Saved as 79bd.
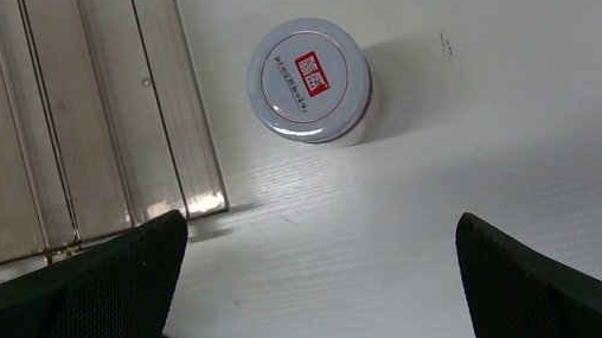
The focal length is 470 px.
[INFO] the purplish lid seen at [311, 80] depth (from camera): 22.8 cm.
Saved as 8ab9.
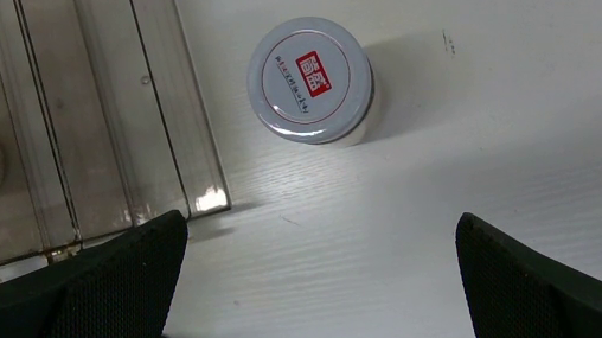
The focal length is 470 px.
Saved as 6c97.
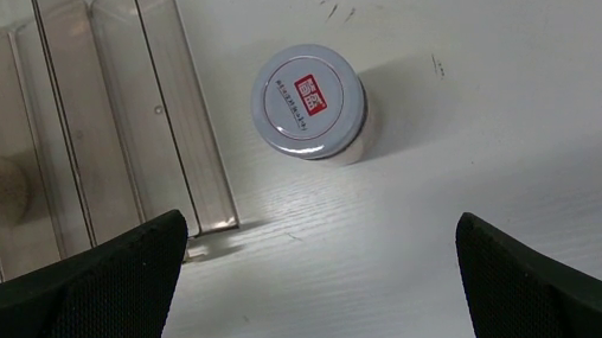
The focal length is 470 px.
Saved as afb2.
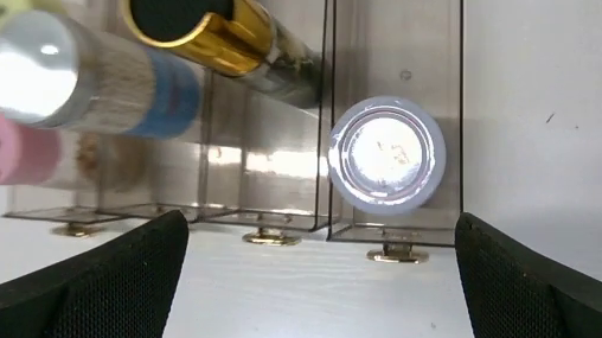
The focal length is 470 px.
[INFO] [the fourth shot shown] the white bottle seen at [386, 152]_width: 6.0 cm.
